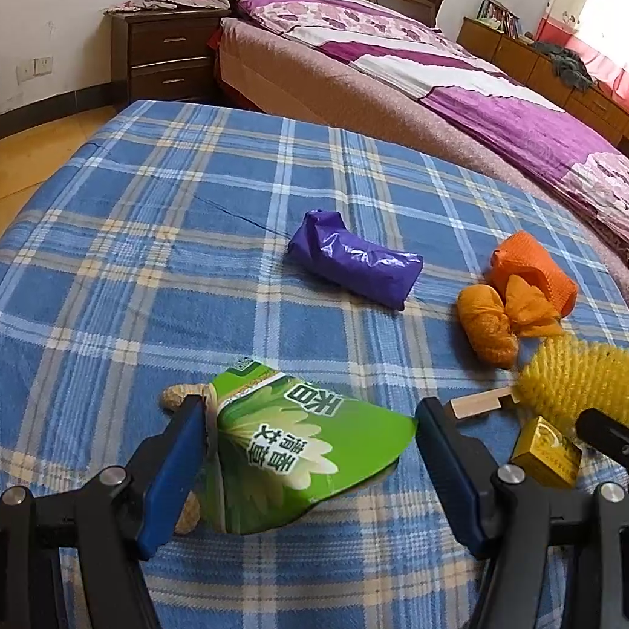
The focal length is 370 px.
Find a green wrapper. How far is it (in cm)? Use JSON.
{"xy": [295, 444], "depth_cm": 9.8}
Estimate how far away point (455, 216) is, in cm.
31.1
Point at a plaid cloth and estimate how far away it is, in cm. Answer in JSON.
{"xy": [140, 272], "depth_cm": 19.0}
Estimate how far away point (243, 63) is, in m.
1.204
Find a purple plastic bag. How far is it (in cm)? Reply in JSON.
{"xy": [382, 274], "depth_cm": 20.7}
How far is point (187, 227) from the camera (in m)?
0.221
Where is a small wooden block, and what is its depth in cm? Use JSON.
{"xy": [479, 403], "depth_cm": 17.7}
